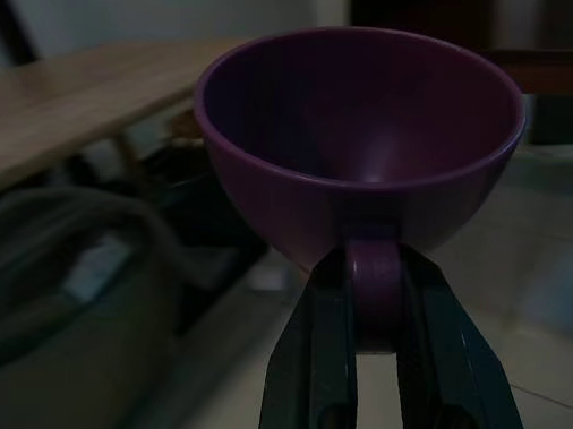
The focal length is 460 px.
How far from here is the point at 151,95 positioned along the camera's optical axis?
694 mm

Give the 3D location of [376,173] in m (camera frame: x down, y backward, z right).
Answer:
(-0.015, -0.170, 0.034)

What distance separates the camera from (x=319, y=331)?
8.1cm

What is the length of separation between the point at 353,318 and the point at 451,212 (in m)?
0.030

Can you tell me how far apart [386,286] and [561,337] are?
1.046 meters

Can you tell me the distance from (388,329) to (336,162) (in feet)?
0.338

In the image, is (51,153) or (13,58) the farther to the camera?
(13,58)

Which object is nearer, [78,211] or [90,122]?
[90,122]

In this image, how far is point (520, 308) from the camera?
1023 millimetres

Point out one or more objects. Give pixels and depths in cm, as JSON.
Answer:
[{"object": "cup", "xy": [362, 139], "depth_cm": 17.1}]

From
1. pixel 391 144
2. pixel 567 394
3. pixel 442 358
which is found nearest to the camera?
pixel 442 358

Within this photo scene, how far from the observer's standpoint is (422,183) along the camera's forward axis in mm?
83

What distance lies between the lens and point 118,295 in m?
0.857

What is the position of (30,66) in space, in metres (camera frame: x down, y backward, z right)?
(-0.335, -1.061, -0.576)

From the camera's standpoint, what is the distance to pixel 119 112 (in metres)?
0.642

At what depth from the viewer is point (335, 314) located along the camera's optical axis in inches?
3.29

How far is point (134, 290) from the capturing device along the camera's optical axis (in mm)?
894
